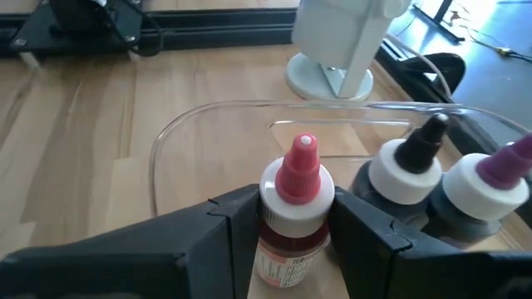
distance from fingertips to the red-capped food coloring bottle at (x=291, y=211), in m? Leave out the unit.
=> 0.019
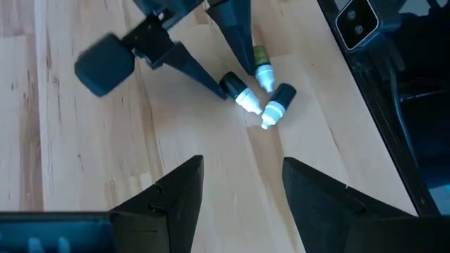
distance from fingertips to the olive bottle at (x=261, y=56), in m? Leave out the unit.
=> 0.152
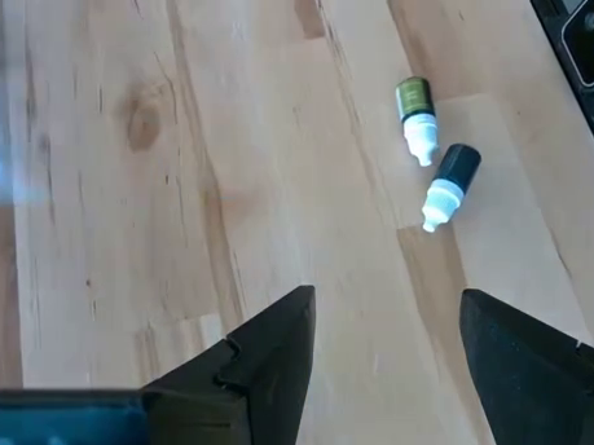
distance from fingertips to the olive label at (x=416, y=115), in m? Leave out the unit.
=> 0.142
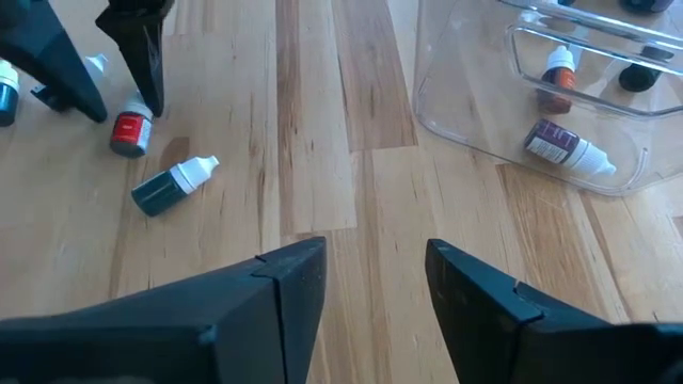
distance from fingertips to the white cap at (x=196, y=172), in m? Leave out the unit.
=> 0.135
